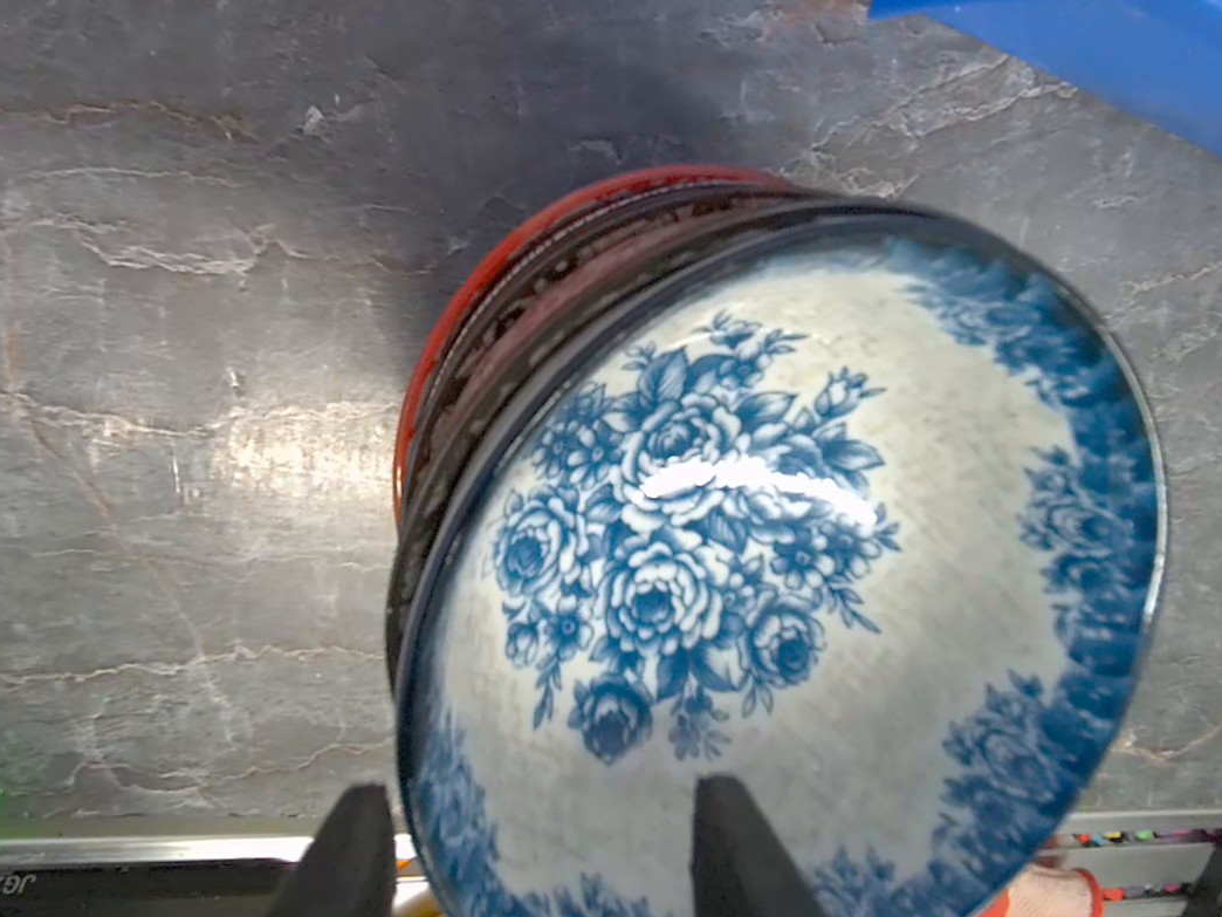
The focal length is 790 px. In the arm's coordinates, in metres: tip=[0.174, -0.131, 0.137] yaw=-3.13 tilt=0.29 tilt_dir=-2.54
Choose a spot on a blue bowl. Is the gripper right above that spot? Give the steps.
Blue bowl: at (763, 568)
Spot straight below the gripper: (461, 634)
Offset right in the image ~ 0.060 m
Offset up in the image ~ -0.001 m
Image right, in the arm's axes = (cos(yaw), sin(yaw)) = (cos(-3.13), sin(-3.13)) = (-1.000, -0.012)
Image up, in the arm's axes = (-sin(yaw), cos(yaw)) = (0.012, -1.000)
Move = offset right * image right + offset up * image up = 0.060 * (-1.000, -0.012) + (-0.001) * (0.012, -1.000) = (-0.060, 0.000) m
Target = tip + move = (0.174, -0.131) + (-0.060, 0.000) = (0.114, -0.131) m
Length of the move = sqrt((-0.060)**2 + 0.000**2) = 0.060 m
Lined up (within 0.02 m)? 0.060 >= 0.02, so no
